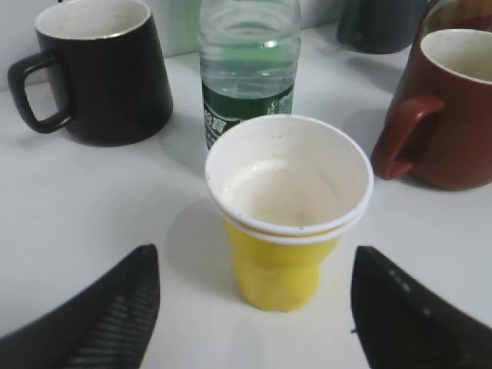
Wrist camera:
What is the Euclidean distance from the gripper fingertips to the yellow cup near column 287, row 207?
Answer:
0.079 m
